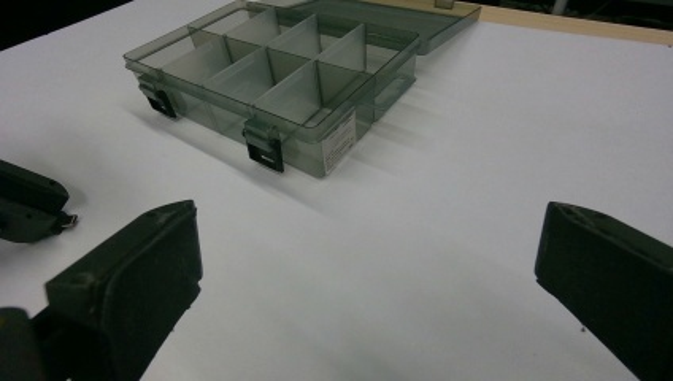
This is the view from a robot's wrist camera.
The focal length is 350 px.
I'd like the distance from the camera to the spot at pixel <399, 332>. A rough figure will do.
6 in
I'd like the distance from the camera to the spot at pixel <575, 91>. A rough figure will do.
10 in
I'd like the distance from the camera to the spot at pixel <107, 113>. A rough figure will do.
12 in
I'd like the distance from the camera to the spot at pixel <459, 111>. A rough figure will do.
10 in
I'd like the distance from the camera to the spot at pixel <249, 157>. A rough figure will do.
9 in
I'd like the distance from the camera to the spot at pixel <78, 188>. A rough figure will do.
9 in
